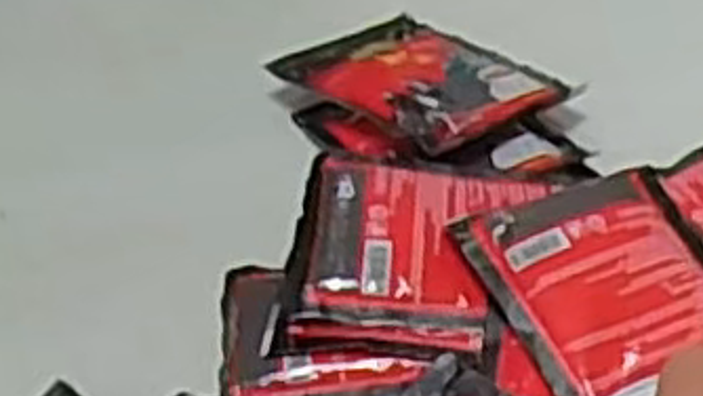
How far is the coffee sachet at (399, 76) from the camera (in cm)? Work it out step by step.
Edge pixels: (266, 64), (571, 93)
Physical size ≈ 10.9 cm
Size in pixels = √((571 − 266)² + (93 − 64)²) = 306 px
Focal length ≈ 1330 px
Distance from the camera = focal length × physical size ÷ size in pixels = 1330 × 10.9 ÷ 306 = 47.4 cm
